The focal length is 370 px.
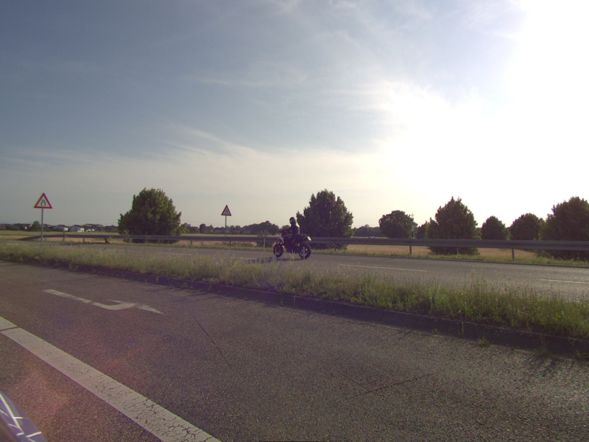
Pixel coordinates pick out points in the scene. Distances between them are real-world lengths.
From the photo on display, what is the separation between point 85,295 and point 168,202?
30738 mm

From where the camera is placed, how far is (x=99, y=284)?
9.80 m

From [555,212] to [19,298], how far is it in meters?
43.4

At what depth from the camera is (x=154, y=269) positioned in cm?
1039

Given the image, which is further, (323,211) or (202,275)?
(323,211)

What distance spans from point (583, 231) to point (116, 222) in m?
44.8

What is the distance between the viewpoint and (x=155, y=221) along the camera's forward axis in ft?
115

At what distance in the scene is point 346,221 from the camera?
3042 cm

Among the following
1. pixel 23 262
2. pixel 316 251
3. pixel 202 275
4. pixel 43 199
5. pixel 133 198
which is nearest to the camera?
pixel 202 275

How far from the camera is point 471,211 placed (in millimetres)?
32281

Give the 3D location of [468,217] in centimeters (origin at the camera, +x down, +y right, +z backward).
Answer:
(-34, 1512, -3184)

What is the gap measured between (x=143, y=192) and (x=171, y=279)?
2992cm

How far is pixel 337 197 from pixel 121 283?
23655 mm

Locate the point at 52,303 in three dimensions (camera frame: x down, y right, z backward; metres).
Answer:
(1.60, -4.81, -7.31)

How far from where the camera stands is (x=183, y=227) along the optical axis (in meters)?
38.3

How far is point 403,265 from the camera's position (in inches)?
513

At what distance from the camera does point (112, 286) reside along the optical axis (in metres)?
9.34

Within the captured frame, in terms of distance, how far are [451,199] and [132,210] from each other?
30.3 metres

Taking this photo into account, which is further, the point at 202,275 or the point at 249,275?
the point at 202,275

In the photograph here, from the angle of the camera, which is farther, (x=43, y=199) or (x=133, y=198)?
(x=133, y=198)

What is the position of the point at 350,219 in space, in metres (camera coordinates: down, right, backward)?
(-0.13, 4.72, -30.80)

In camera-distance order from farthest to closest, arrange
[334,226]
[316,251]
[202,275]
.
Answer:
[334,226]
[316,251]
[202,275]

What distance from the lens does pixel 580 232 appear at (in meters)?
35.6
